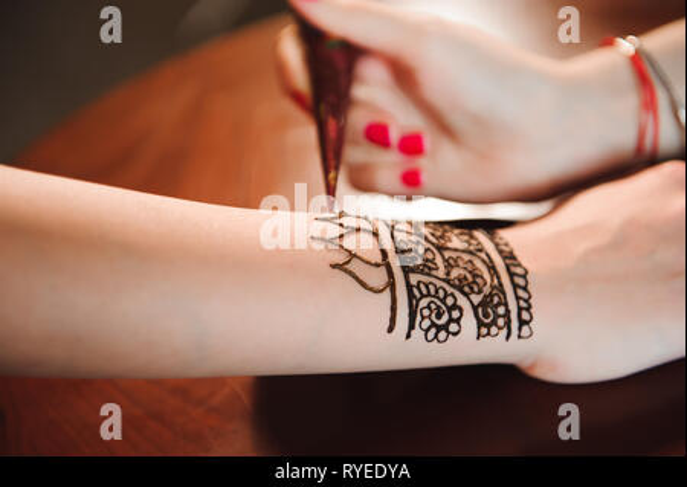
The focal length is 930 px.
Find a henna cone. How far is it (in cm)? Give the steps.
Position in the image: (328, 93)
Edge pixels: (324, 32), (335, 194)
Size in the image = √((335 − 324)² + (194 − 32)²) = 162 px
Actual size ≈ 7.1 cm
Distance from the camera = focal length × actual size / size in the image = 930 × 7.1 / 162 = 40.8 cm
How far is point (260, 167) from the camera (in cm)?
38.3
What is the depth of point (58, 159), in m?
0.418
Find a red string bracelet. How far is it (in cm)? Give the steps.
Position in the image: (645, 93)
Edge pixels: (628, 38), (655, 159)
Size in the image = √((655 − 628)² + (159 − 38)²) = 124 px
Actual size ≈ 5.3 cm
Distance from the camera = focal length × actual size / size in the image = 930 × 5.3 / 124 = 39.8 cm
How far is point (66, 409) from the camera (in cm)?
32.2
